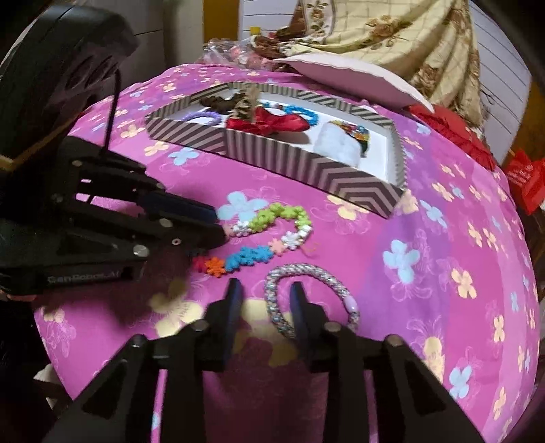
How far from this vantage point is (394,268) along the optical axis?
0.14 metres

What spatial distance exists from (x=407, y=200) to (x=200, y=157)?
227mm

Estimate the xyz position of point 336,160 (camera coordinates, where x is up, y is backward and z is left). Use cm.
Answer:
(6.3, -16.4, -6.3)

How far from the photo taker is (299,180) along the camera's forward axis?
0.633 feet

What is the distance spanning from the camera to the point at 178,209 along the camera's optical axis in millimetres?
130

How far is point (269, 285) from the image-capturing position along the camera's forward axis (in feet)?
0.42

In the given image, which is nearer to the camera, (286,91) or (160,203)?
(160,203)

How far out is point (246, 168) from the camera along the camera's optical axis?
0.21m

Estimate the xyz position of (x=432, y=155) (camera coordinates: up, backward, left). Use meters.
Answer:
(0.158, -0.294, -0.342)

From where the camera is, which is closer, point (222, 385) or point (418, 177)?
point (222, 385)

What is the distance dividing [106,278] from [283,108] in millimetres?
355

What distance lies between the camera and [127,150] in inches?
9.28

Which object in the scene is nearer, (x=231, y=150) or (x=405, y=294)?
(x=405, y=294)

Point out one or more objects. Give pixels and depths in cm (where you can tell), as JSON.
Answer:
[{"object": "striped box", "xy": [340, 177], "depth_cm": 16.7}, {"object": "silver-pink woven bracelet", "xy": [306, 296]}]

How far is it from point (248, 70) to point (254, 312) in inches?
33.76

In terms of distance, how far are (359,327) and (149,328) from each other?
0.438 ft

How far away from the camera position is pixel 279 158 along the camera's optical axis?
0.604ft

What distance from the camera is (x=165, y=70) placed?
3.490ft
